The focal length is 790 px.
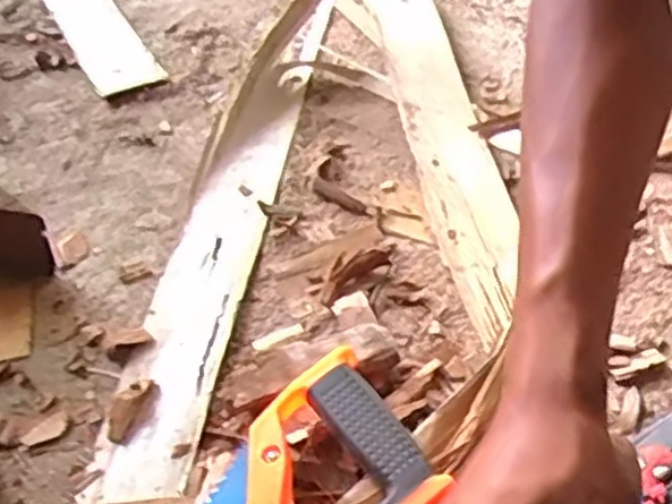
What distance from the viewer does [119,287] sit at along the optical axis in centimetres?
60.5

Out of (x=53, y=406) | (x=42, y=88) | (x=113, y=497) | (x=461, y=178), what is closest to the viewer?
(x=113, y=497)

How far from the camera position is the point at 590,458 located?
12.49 inches

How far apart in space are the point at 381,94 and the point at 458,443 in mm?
383

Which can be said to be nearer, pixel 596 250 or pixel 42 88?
pixel 596 250

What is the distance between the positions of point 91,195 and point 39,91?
155 mm

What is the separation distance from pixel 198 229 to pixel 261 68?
0.184 meters

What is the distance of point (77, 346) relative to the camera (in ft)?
1.856

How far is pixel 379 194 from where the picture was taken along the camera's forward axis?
66.5 cm

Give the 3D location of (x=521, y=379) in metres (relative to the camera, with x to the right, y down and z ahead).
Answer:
(0.083, 0.057, 0.345)

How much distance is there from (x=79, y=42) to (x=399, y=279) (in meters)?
0.401

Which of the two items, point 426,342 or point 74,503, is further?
point 426,342

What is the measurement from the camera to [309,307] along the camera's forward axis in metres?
0.585

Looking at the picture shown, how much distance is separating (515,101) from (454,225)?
179mm

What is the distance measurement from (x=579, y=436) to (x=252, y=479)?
20.6 centimetres

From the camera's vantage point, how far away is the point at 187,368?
0.547 meters

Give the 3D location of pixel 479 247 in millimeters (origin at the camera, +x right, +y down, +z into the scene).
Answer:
(113, -3, 615)

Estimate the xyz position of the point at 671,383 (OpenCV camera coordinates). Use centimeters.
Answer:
(23.4, 9.1, 52.7)

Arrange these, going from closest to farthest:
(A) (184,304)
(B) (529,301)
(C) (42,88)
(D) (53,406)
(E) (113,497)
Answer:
1. (B) (529,301)
2. (E) (113,497)
3. (D) (53,406)
4. (A) (184,304)
5. (C) (42,88)

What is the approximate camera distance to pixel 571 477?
31.3 cm

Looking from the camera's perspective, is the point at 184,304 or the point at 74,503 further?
the point at 184,304

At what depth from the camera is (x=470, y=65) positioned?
77.9 centimetres

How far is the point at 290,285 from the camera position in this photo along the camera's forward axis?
598 mm
